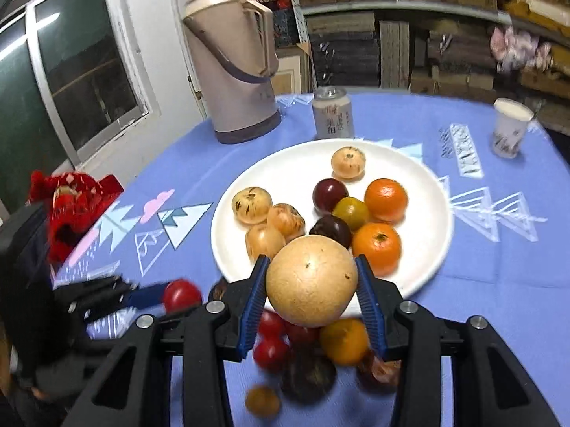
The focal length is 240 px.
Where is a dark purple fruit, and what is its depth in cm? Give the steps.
Position in the image: (329, 225)
Edges: (316, 222), (351, 236)
Apparent size = √((351 - 316)² + (236 - 222)²) = 38 px
True size ≈ 3.4 cm
Depth = focal length · true size / apparent size = 240 · 3.4 / 38 = 21.5 cm
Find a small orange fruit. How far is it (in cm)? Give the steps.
Position in the image: (385, 200)
Edges: (364, 195), (407, 204)
Apparent size = √((407 - 364)² + (204 - 195)²) = 44 px
True size ≈ 4.5 cm
Depth = focal length · true size / apparent size = 240 · 4.5 / 44 = 24.5 cm
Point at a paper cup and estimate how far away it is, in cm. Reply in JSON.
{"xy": [510, 124], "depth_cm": 26.9}
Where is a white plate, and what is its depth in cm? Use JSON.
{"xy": [289, 174], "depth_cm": 33.5}
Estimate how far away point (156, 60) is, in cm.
102.3
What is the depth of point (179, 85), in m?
1.223
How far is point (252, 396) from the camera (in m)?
0.128
